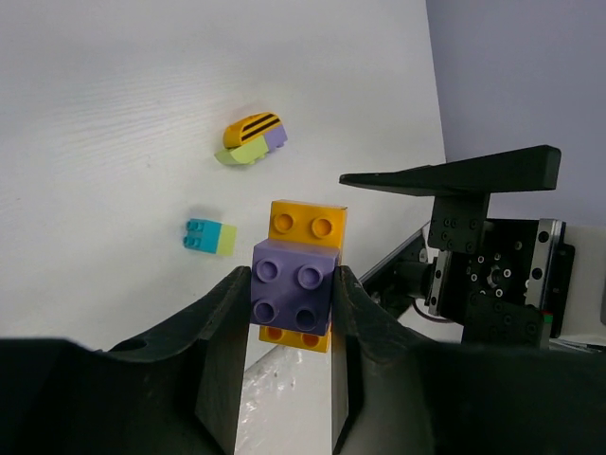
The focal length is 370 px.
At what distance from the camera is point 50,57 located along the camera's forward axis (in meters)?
0.286

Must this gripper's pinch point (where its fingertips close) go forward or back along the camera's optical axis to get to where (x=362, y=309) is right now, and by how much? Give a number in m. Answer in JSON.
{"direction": "back", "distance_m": 0.051}

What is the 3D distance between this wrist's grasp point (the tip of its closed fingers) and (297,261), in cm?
1.1

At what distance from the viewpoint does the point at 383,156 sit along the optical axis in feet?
1.989

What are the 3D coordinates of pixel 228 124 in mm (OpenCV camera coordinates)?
(-76, -118, 401)

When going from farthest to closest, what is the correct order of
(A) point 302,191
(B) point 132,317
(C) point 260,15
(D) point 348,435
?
(A) point 302,191
(C) point 260,15
(B) point 132,317
(D) point 348,435

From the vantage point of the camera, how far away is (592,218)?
0.663m

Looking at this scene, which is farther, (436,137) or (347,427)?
(436,137)

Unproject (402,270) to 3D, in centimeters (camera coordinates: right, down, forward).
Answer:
(17.5, 6.3, 62.5)

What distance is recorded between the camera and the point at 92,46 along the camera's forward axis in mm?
305

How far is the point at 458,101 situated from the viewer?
0.738m

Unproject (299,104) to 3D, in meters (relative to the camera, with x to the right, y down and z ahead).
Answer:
(0.001, -0.164, 0.470)

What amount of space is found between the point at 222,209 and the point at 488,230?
0.873 feet

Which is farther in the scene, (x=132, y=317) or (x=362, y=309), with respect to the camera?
(x=132, y=317)

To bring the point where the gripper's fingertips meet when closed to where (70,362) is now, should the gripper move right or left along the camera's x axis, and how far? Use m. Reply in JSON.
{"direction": "left", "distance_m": 0.019}

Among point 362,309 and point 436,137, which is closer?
point 362,309

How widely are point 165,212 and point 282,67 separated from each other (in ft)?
0.751

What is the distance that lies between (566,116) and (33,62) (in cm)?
74.9

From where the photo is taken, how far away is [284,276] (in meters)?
0.143

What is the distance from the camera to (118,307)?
0.336 meters

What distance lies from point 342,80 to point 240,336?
480 millimetres

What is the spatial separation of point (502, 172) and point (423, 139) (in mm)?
530

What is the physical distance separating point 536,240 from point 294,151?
32.1 centimetres

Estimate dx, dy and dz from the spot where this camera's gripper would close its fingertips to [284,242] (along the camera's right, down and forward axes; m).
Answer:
(-0.001, -0.013, 0.007)

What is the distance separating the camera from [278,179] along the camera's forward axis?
45.6 centimetres

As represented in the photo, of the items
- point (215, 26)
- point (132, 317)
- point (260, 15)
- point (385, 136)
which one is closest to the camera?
point (132, 317)

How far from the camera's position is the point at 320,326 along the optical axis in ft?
0.473
